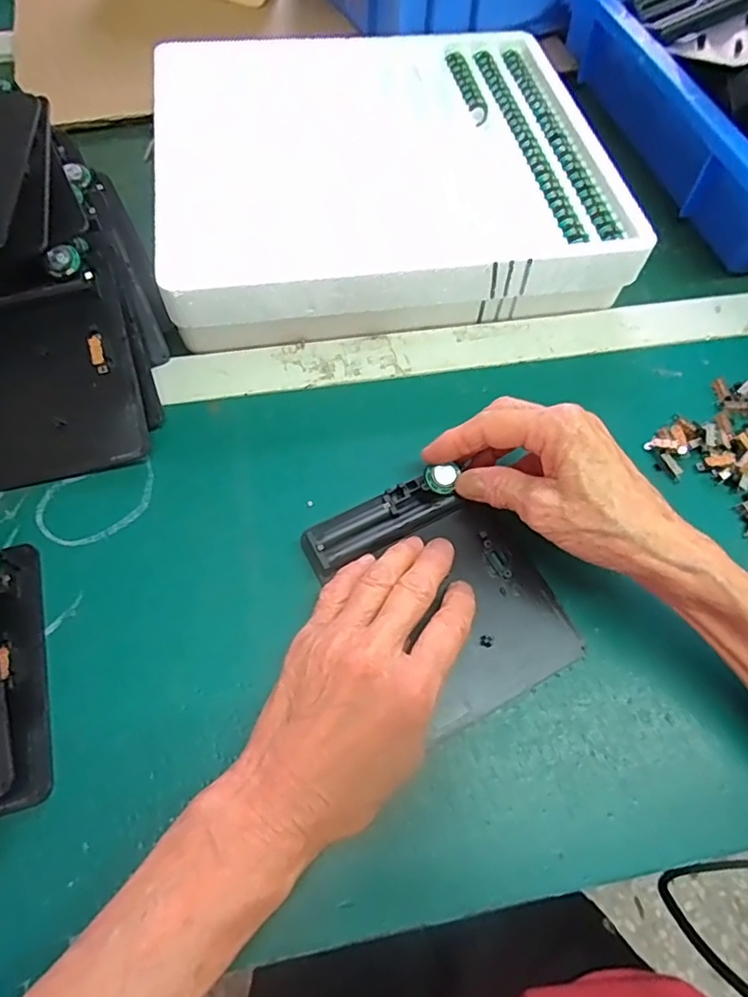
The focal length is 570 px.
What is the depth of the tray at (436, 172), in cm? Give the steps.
Endpoints: (153, 251), (656, 235)
Physical span ≈ 38.8 cm
Apparent span = √((656 - 153)² + (251 - 235)²) = 503 px
Depth = focal length × physical span / apparent span = 570 × 38.8 / 503 = 44.0 cm
